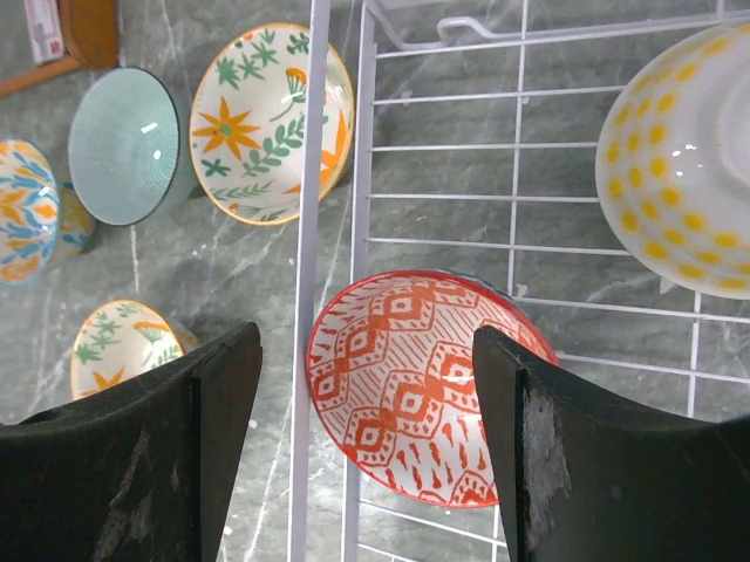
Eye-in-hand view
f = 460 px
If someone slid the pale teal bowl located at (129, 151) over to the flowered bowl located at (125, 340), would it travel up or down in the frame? down
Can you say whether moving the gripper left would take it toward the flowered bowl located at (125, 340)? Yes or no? yes
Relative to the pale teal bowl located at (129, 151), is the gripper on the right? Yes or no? yes
